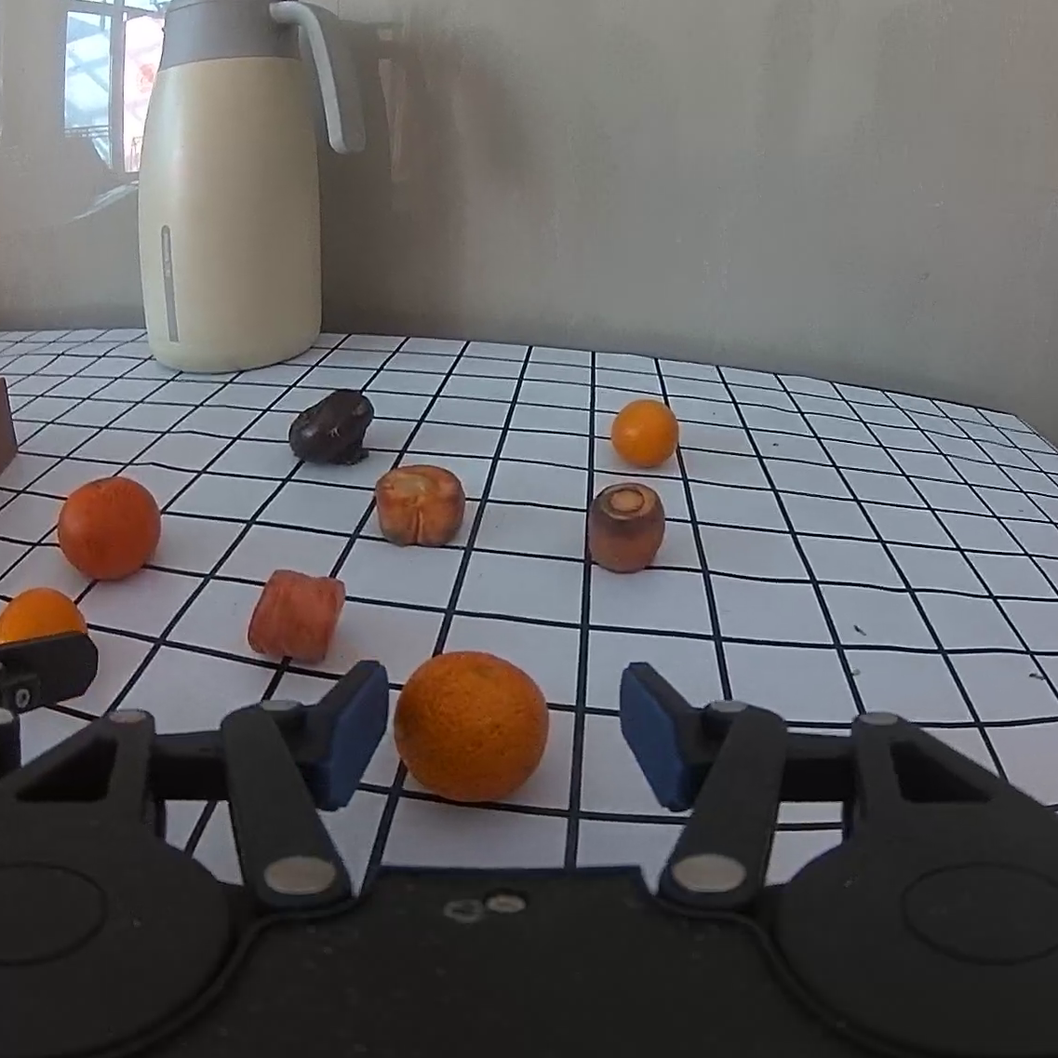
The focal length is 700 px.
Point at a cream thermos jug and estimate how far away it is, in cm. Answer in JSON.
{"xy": [232, 239], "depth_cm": 39.4}
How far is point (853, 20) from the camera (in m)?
0.38
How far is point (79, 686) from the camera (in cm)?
15.4
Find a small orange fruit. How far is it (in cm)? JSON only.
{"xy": [469, 715], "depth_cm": 15.8}
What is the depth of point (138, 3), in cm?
42.3
